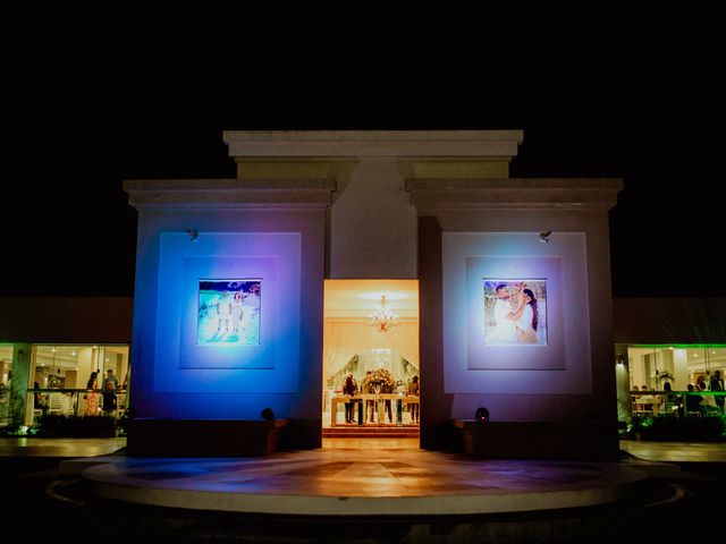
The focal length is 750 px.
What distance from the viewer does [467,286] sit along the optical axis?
1303 cm

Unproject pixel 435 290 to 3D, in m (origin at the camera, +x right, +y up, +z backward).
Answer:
(1.24, -0.32, -12.99)

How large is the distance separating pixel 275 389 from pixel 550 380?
183 inches

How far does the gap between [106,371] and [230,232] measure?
29.7 ft

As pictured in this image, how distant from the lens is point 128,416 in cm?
1263

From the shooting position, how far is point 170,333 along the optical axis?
1296 centimetres

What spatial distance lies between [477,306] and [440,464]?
3.68 m

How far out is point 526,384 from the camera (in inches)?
501

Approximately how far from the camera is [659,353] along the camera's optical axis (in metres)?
20.0

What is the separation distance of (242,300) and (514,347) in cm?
472

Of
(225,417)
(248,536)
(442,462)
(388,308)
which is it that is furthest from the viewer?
(388,308)

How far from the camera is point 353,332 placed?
1956 cm

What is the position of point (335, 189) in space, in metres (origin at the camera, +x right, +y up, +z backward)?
(-0.49, 1.45, -13.29)

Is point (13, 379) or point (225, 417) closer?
point (225, 417)

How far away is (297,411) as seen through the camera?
498 inches

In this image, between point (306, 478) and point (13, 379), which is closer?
point (306, 478)

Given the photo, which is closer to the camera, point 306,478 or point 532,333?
point 306,478

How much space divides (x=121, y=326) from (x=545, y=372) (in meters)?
11.4

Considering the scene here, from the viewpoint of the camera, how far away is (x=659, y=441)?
60.7ft

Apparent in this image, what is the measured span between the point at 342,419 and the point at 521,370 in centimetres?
701

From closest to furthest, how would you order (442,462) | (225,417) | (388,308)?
1. (442,462)
2. (225,417)
3. (388,308)

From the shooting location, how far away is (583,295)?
42.5ft

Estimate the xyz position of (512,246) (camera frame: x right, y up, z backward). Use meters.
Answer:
(2.61, 0.45, -13.17)
